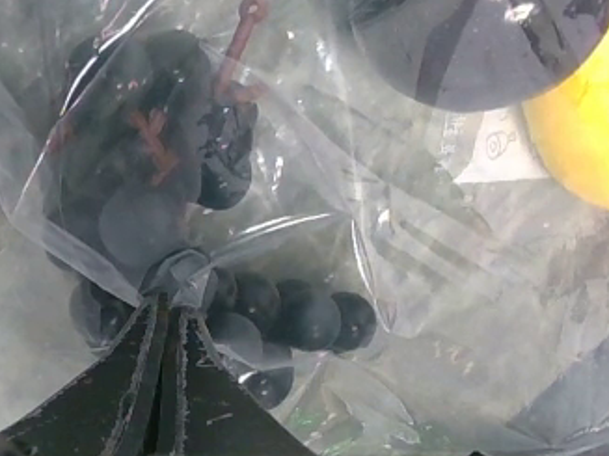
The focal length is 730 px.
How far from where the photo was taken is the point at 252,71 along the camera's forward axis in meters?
0.21

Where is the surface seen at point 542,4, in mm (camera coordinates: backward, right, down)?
(-186, 57, -54)

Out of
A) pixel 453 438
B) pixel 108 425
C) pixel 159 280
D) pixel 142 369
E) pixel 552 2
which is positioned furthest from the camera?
pixel 453 438

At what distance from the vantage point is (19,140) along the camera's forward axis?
0.601 ft

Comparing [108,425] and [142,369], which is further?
[142,369]

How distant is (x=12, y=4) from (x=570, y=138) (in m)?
0.17

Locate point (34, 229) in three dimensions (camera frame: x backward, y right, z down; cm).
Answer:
(-18.6, -7.2, 0.0)

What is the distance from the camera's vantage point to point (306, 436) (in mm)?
271

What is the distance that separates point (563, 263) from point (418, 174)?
78 mm

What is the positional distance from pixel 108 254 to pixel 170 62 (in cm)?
4.9

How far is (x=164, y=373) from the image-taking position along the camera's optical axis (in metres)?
0.10

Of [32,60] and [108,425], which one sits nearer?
[108,425]

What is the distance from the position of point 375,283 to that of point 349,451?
74 millimetres

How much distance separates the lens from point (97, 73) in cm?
17.5

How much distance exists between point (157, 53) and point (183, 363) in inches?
3.84

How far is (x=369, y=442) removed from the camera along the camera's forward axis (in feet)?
0.94

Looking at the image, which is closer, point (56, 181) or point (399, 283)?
point (56, 181)

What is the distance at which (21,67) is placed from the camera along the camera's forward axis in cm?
17.7

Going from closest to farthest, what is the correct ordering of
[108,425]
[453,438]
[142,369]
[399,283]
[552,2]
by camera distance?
[108,425] → [142,369] → [552,2] → [399,283] → [453,438]

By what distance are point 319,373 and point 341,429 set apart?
3.0 cm

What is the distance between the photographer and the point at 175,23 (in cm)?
19.0

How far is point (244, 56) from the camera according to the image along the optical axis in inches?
8.00

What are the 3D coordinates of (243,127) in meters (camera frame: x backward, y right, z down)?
(-0.181, -0.016, -0.025)
